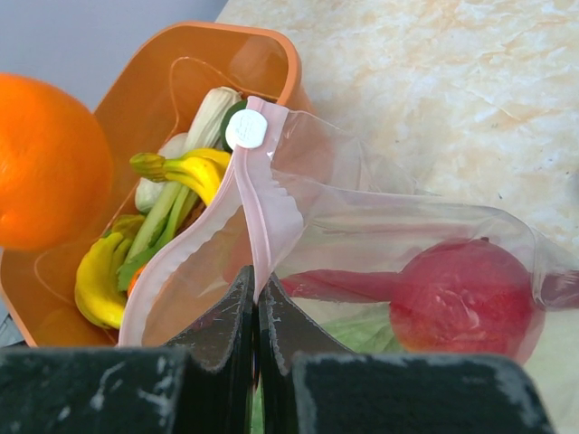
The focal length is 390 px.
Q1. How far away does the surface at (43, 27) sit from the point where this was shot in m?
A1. Roughly 0.582 meters

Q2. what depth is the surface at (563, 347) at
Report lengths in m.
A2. Roughly 0.323 meters

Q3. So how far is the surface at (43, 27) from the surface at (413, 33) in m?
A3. Roughly 0.550 meters

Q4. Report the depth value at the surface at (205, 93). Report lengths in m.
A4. Roughly 0.548 meters

